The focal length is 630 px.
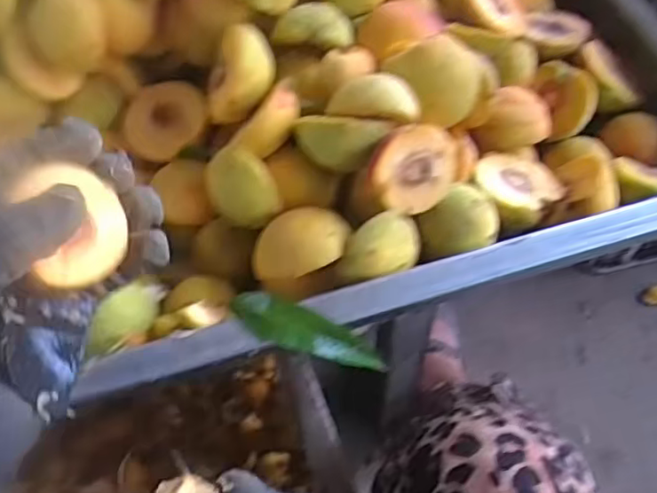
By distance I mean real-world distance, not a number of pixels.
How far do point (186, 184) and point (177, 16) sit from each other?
12.0 cm

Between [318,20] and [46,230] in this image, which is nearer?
[46,230]

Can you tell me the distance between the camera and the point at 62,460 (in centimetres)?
62.2

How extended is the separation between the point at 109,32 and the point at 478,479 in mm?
361

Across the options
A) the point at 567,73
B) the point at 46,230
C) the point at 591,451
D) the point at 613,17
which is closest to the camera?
the point at 46,230

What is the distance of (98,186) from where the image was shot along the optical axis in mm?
288

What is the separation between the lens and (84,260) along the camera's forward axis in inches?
11.09

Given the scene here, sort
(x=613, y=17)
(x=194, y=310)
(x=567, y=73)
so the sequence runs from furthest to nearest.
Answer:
(x=613, y=17), (x=567, y=73), (x=194, y=310)

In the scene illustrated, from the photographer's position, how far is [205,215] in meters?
0.425

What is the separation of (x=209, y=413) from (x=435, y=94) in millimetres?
384

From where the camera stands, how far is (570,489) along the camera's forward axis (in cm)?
33.8

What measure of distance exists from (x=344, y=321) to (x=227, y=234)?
102 mm

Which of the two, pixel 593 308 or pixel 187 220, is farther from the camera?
pixel 593 308

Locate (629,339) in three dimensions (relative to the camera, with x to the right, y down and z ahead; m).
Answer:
(0.388, 0.119, 0.811)

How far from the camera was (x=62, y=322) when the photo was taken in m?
0.282

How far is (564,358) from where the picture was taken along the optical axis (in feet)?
2.655

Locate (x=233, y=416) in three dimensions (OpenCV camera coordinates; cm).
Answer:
(-9.4, 17.0, 62.9)

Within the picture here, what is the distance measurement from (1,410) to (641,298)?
0.800 metres

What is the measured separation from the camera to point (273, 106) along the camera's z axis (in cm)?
39.0

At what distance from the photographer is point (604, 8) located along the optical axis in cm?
52.4

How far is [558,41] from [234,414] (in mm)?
448

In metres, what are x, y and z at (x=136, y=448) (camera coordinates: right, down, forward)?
(-0.188, 0.197, 0.615)

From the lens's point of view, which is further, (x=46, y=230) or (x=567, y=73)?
(x=567, y=73)
